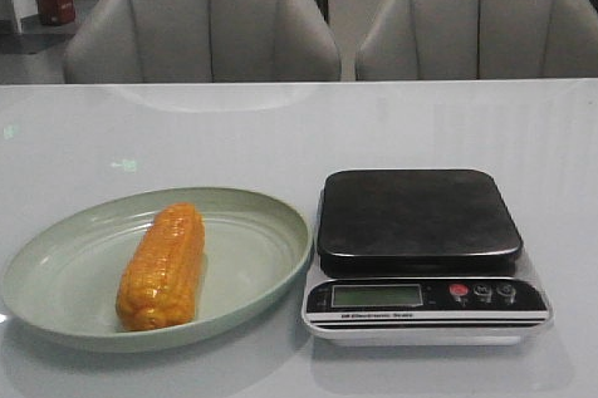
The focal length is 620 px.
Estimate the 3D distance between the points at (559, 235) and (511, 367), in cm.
17.5
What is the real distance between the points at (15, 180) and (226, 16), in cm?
67.8
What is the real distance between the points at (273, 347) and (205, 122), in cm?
47.8
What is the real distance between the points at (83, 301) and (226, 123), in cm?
41.0
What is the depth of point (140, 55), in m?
1.166
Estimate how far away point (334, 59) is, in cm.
111.9
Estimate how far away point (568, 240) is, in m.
0.492
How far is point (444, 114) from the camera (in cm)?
81.4
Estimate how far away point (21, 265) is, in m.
0.409
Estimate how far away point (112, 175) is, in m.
0.631
